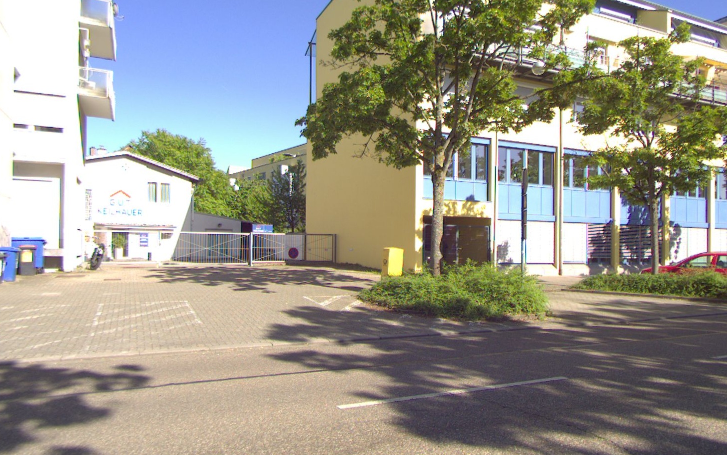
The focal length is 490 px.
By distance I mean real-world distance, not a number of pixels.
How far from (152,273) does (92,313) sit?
27.0ft

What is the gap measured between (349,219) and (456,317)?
52.9 ft

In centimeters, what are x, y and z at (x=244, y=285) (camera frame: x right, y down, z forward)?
(-367, 170, 1489)

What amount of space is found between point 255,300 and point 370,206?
12650mm

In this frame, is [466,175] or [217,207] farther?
[217,207]

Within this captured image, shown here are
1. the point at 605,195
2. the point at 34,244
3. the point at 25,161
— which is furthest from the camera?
the point at 605,195

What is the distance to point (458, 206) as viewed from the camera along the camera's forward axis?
21590 mm

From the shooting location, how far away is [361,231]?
25055mm

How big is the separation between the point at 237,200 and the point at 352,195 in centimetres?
3180

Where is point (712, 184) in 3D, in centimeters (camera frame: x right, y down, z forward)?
(2089, -249, 3018)

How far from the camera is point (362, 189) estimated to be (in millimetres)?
25023

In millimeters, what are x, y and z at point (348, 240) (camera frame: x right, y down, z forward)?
(-844, 701, 26431)

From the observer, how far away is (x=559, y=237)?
24146 millimetres

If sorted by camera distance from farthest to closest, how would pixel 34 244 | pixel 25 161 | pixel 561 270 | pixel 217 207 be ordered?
pixel 217 207 > pixel 561 270 > pixel 25 161 > pixel 34 244

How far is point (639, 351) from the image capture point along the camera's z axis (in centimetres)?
759

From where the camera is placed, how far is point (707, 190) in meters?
29.5

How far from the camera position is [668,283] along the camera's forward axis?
53.5 ft

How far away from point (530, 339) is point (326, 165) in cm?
2219

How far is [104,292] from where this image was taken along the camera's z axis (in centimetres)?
1250

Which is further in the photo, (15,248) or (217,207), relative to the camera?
(217,207)

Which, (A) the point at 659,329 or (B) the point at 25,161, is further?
(B) the point at 25,161

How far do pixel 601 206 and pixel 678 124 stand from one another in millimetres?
9855

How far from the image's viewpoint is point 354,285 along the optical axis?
50.9 ft
